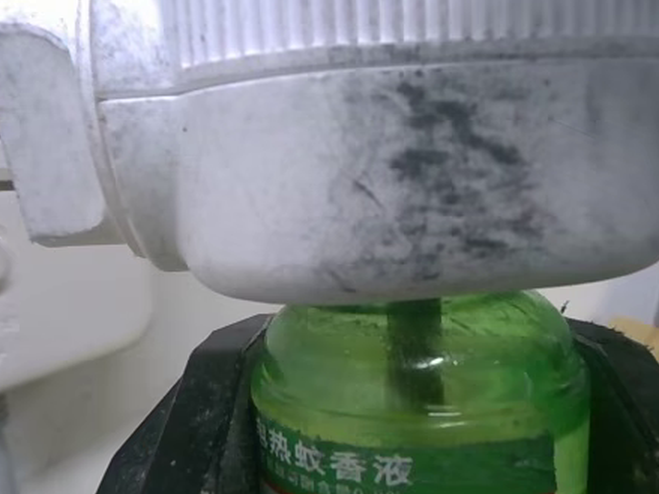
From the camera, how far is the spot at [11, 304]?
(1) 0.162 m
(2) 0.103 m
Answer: 1
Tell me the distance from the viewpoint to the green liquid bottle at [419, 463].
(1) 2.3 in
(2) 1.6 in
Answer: 1
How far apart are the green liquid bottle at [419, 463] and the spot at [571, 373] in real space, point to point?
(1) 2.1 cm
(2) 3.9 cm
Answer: 1
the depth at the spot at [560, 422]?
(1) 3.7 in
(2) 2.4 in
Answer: 2
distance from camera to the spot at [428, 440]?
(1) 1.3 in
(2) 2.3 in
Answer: 2
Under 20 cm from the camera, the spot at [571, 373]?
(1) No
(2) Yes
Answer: 2
